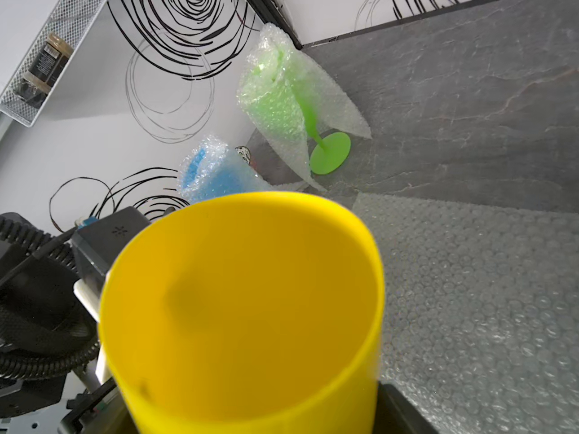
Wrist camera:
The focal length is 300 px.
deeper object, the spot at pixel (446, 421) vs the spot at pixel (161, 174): The spot at pixel (161, 174)
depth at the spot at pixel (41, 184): 0.529 meters
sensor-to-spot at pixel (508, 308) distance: 0.278 meters
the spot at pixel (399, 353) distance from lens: 0.311 meters
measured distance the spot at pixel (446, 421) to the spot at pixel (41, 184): 0.697 meters
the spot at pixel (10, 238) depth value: 0.144 meters
